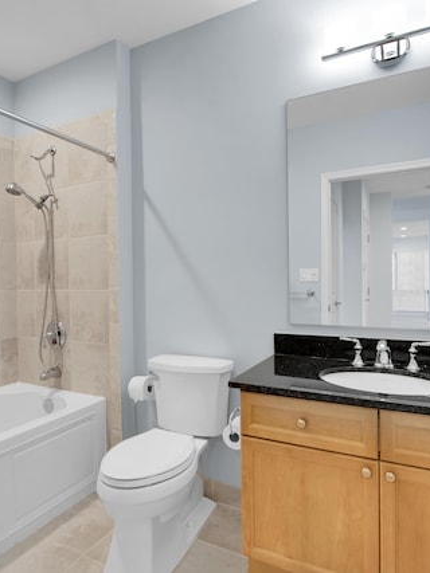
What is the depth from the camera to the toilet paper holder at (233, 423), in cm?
183.3
